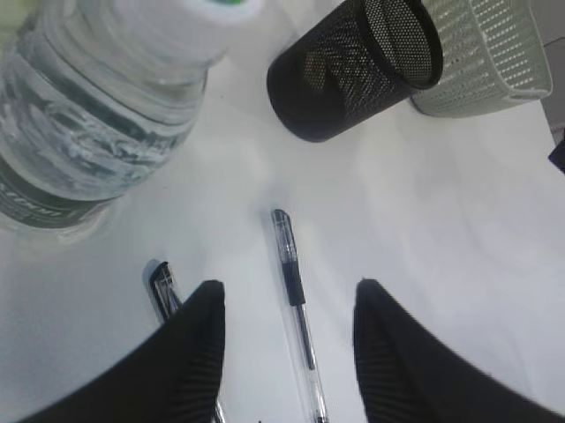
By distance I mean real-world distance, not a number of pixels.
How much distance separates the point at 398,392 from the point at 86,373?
18.4cm

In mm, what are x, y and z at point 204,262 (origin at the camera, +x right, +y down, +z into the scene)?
(-49, 40, 269)

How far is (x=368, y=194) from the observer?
15.20 inches

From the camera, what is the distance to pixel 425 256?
41.6 cm

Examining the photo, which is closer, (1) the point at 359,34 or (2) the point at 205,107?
(1) the point at 359,34

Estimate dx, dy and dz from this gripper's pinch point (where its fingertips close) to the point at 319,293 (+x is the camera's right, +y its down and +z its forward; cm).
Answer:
(2.4, 4.0, 19.9)

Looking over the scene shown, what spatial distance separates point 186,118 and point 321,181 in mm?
226

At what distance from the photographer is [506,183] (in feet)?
1.857

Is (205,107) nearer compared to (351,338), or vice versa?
(205,107)

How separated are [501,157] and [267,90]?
385 mm

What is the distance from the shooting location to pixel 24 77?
116 mm

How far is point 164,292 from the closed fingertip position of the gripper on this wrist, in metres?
0.143

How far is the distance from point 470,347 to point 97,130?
41.3cm

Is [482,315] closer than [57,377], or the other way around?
[57,377]

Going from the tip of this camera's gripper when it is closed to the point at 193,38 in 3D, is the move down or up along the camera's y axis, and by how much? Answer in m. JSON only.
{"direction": "up", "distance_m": 0.067}

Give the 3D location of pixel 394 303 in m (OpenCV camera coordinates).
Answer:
(0.026, 0.025, 0.103)

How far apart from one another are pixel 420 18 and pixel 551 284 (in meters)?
0.435

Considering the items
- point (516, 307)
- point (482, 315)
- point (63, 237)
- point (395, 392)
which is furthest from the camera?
point (516, 307)

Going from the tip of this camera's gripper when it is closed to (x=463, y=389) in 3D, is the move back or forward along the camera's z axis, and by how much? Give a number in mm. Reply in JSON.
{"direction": "back", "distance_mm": 51}

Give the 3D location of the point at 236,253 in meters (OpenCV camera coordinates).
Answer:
(-0.031, 0.037, 0.285)

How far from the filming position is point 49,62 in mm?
110

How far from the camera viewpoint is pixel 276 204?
0.317 metres

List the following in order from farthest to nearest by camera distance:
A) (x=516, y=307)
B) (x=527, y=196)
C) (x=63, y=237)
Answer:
(x=527, y=196) → (x=516, y=307) → (x=63, y=237)

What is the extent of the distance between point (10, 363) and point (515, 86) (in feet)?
1.771

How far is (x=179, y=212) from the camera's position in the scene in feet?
0.878

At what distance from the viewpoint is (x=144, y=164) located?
0.141 m

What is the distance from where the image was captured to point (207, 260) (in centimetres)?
27.0
